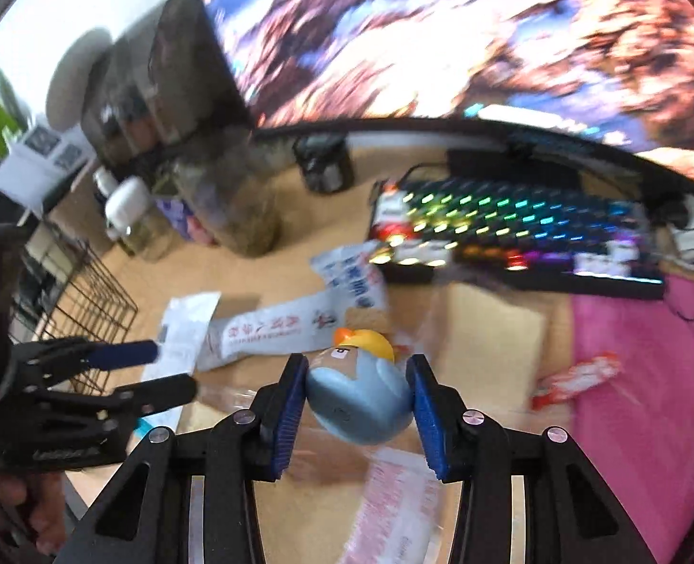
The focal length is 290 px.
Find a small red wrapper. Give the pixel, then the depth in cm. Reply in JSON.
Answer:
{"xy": [577, 381], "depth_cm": 15.4}

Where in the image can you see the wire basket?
[86, 298]

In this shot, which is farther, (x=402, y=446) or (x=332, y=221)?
(x=332, y=221)

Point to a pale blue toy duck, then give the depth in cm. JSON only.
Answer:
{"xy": [360, 398], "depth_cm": 9.6}

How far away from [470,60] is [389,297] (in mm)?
199

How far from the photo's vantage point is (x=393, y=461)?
0.15 m

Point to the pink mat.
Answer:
(651, 391)

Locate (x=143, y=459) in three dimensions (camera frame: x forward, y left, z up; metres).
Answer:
(0.053, 0.054, -0.046)

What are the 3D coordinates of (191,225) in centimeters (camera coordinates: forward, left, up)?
(30.5, 18.1, 6.6)

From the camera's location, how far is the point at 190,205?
24.5cm

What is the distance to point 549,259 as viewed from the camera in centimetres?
20.1

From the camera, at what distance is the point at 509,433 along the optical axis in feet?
0.23

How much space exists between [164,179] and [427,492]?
1.378 ft

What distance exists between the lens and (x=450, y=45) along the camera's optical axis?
0.14 m

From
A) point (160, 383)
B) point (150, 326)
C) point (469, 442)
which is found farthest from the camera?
point (150, 326)

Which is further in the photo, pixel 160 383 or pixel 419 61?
pixel 419 61

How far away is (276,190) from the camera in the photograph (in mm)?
375

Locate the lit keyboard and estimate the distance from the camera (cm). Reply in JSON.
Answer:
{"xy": [508, 229], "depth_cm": 22.4}

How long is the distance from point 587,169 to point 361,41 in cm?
34.3

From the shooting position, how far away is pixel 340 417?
103 mm

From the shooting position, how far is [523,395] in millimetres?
155
